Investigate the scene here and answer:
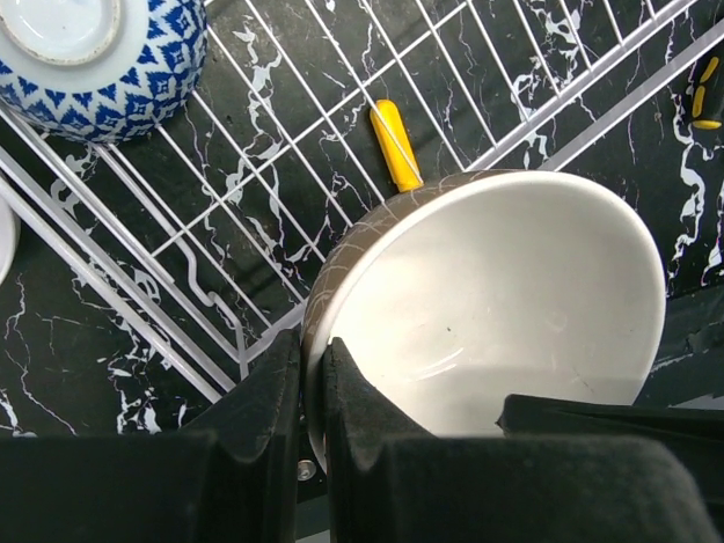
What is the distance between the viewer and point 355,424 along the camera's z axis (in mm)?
77

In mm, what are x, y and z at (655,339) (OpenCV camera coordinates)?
(91, 21, 163)

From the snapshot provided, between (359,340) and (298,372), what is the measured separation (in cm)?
6.4

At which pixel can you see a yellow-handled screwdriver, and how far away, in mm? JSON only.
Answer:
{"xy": [395, 145], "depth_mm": 339}

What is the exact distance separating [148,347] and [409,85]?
0.844 ft

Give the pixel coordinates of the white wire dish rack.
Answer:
(58, 217)

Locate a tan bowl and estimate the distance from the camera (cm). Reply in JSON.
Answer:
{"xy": [498, 295], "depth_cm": 18.3}

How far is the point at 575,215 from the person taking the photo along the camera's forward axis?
15.0cm

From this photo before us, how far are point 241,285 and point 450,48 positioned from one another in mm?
216

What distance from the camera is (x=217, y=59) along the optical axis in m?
0.303

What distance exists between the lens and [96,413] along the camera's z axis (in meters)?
0.347

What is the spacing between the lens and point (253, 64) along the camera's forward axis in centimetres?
31.0

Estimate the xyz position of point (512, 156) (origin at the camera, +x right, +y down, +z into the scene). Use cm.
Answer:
(11.1, -8.5, 38.4)

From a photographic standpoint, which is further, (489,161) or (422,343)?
(489,161)

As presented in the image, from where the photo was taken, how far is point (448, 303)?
185mm

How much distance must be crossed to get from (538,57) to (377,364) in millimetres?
288

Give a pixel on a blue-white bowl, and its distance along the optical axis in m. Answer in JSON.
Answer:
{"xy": [70, 53], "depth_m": 0.195}

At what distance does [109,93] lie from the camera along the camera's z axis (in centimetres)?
21.3

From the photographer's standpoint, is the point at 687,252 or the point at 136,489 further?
the point at 687,252

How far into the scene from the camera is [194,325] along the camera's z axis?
0.349m

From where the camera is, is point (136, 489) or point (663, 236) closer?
point (136, 489)
